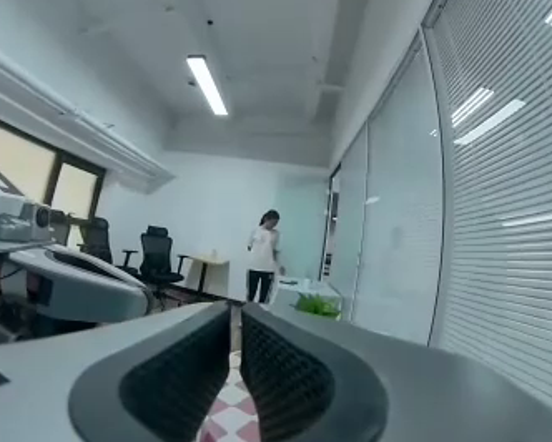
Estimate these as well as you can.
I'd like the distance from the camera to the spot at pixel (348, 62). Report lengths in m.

2.934 meters

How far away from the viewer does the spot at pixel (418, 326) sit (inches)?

41.0 inches

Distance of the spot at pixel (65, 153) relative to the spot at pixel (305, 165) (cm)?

377.3 centimeters

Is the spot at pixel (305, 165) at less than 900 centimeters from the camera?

yes

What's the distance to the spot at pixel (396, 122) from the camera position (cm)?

154.6 centimeters

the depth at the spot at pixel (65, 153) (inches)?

100.1 inches

